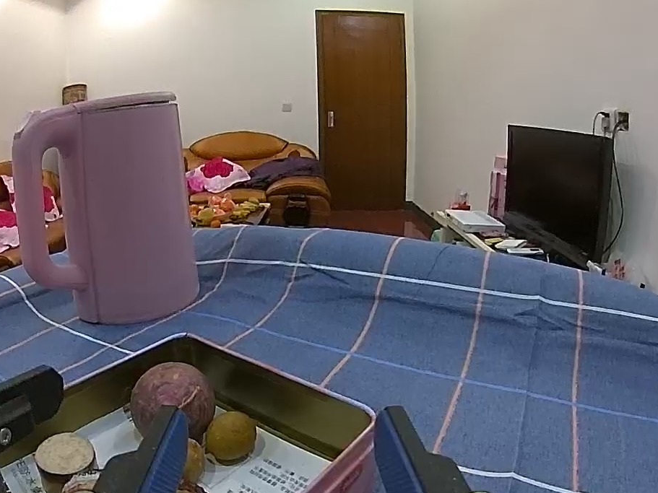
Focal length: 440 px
**Does the width of the small yellow-brown round fruit @ (230, 440) exceed 0.7 inches?**
yes

**I want to know how far the kettle is from the camera. Don't use digits.**
sixteen inches

**Camera-to-small yellow-brown round fruit @ (230, 440) range? Don't use digits.**
nine inches

